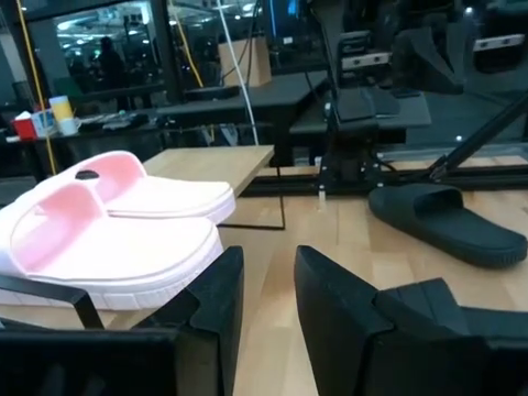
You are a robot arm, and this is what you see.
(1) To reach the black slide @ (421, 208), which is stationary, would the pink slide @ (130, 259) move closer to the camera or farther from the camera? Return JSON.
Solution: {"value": "farther"}
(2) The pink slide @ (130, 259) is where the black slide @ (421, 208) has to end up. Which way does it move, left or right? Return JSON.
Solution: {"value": "left"}
